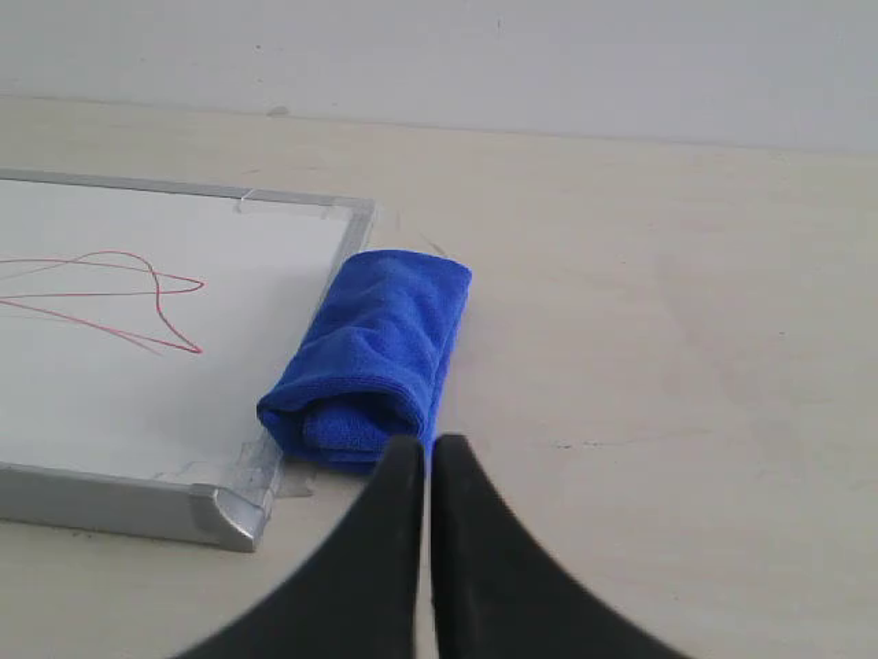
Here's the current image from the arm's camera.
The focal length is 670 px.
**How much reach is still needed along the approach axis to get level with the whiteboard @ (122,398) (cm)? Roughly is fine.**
22 centimetres.

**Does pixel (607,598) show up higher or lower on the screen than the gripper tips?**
Lower.

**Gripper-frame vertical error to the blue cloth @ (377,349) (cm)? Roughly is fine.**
Down: 7 centimetres.

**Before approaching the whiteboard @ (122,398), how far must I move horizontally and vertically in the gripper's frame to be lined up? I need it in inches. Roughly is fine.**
Left: 7 inches, then down: 4 inches.

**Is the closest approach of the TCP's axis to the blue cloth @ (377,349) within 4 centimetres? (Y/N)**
N.

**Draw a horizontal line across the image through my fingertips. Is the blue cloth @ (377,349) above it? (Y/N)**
Y.

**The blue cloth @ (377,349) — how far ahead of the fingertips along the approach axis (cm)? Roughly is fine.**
20 centimetres.

